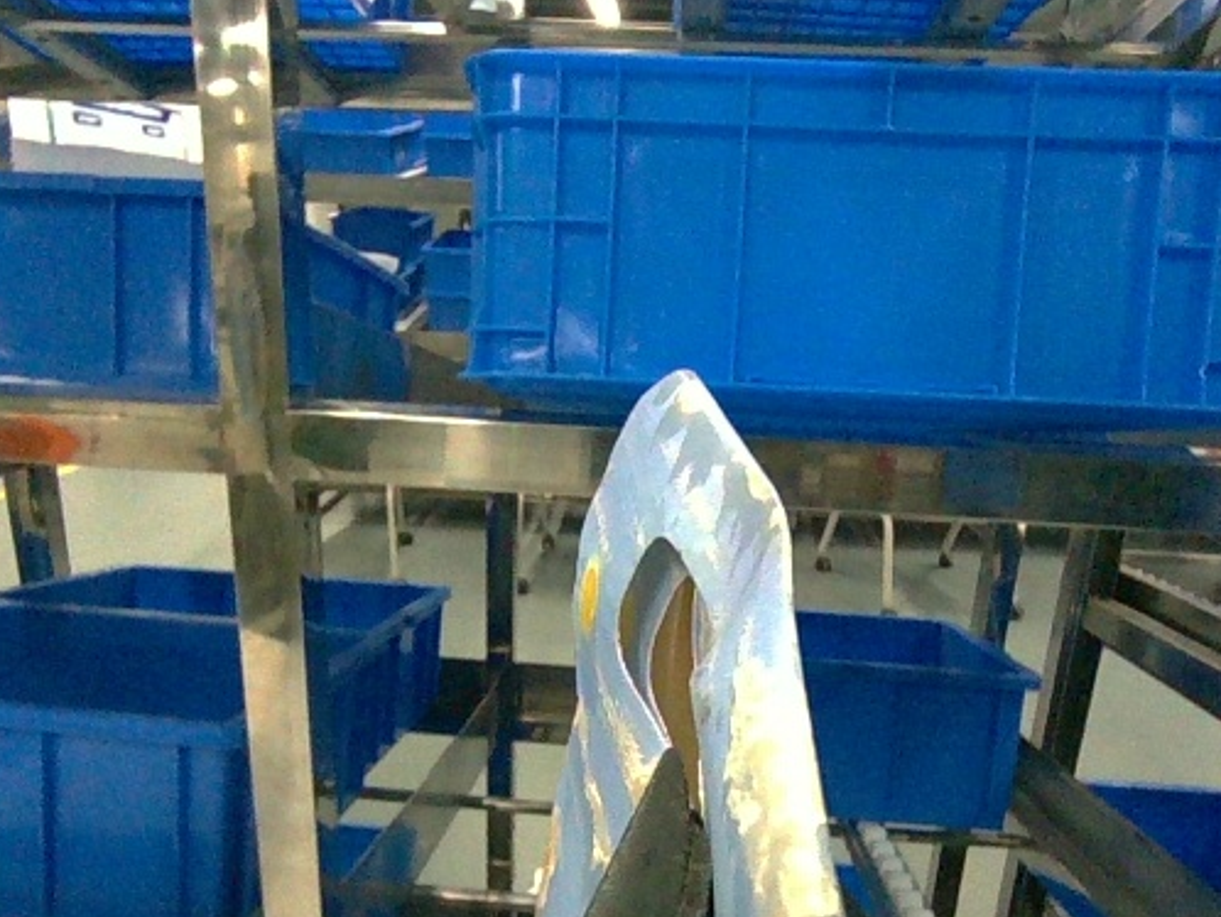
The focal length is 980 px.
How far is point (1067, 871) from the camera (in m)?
1.004
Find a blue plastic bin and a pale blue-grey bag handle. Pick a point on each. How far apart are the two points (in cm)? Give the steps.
Blue plastic bin: pixel (751, 224), depth ≈ 48.6 cm
Pale blue-grey bag handle: pixel (685, 506), depth ≈ 11.5 cm
Difference in the image plane ≈ 16.9 cm
Depth difference = 48.6 - 11.5 = 37.1 cm
Straight-line distance = √(difference in the image plane² + depth difference²) = √(16.9² + 37.1²) = 40.8 cm
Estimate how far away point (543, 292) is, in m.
0.497
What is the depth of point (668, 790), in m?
0.084
